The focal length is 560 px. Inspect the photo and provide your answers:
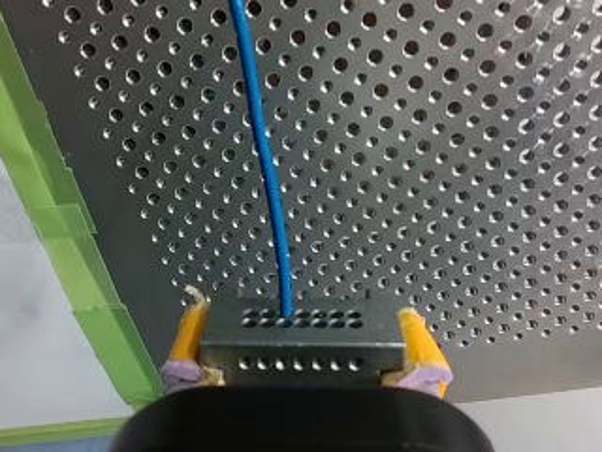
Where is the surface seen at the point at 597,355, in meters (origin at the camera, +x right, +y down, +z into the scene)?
(0.228, 0.099, 0.437)

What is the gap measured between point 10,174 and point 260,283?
0.184 meters

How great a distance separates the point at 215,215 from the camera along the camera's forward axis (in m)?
0.388

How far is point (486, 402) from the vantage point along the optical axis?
0.473 meters

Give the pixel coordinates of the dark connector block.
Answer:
(300, 338)

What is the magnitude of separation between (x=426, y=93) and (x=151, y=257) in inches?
8.63

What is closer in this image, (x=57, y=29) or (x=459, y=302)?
(x=57, y=29)

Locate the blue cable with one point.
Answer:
(266, 170)

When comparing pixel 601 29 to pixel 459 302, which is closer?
pixel 601 29

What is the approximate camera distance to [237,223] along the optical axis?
1.286 ft

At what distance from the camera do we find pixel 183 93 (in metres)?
0.341

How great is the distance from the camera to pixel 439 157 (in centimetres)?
35.9

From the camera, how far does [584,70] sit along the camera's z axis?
323mm

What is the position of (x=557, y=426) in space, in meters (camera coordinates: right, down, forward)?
(0.220, 0.172, 0.485)

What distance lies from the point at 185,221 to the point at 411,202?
0.153 metres

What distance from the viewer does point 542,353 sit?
0.439 metres

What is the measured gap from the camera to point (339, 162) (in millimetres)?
360

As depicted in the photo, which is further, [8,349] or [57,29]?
[8,349]

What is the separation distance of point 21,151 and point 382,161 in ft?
0.762
